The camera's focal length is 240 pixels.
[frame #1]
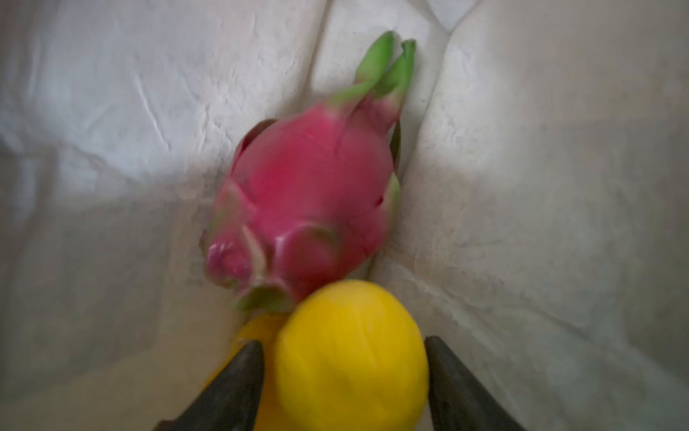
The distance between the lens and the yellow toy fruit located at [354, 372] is 7 centimeters.
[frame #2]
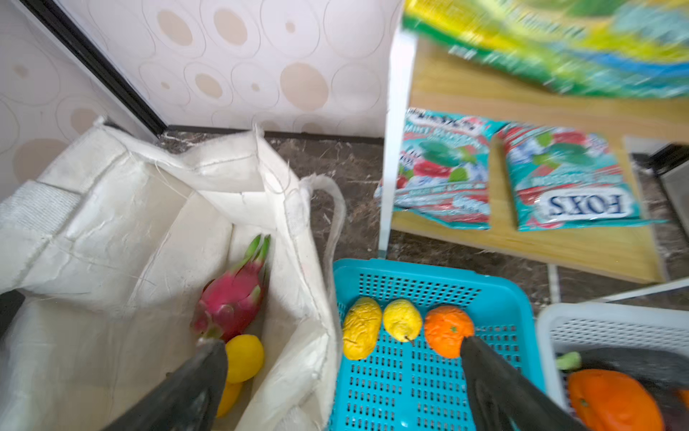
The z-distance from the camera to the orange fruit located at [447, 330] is 33 centimeters.
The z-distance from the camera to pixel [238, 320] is 34 centimeters.
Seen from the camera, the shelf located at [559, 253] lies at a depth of 26 centimeters.
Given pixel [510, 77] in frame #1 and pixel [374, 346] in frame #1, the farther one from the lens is pixel [510, 77] in frame #1.
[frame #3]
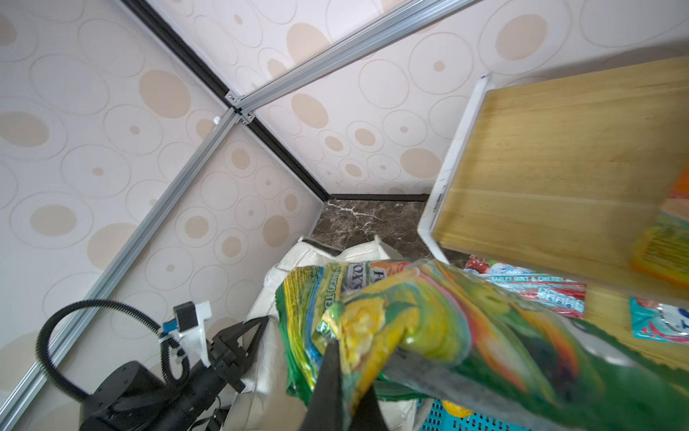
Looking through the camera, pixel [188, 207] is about 64 centimeters away.
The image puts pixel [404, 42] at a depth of 40 centimeters.
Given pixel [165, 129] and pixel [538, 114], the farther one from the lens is pixel [165, 129].
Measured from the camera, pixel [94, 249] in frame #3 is 51 centimeters away.
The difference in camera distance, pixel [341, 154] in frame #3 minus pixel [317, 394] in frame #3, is 66 centimeters.
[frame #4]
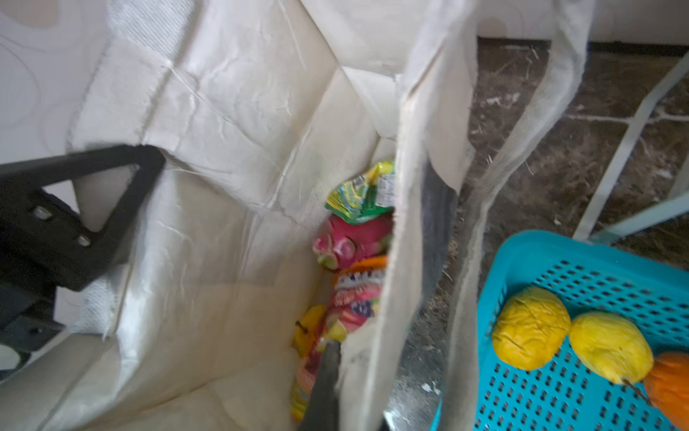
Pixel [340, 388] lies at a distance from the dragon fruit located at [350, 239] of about 22 centimeters.
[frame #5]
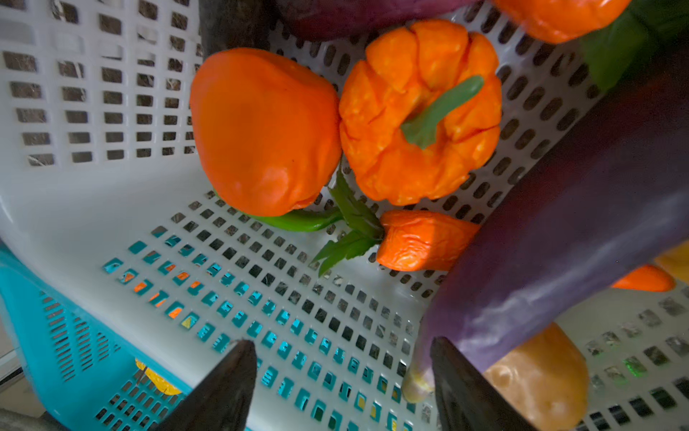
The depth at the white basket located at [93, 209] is 13 centimeters.
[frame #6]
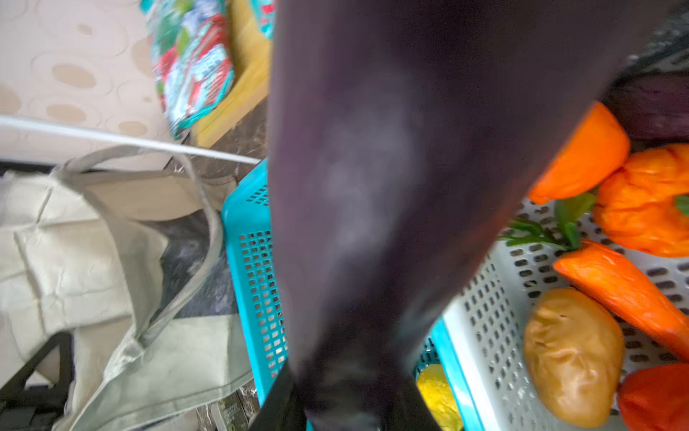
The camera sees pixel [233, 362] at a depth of 33 centimeters.
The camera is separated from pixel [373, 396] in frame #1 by 7 centimeters.
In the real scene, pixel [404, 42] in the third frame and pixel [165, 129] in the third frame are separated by 58 centimeters, point to point.
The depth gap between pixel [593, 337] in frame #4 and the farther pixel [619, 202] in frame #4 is 6 centimeters.
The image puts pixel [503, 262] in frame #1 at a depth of 11 centimeters.
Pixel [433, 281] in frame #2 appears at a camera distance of 33 centimeters.
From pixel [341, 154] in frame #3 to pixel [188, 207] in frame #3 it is 44 centimeters.
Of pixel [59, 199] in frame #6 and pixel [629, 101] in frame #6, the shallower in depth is pixel [629, 101] in frame #6.
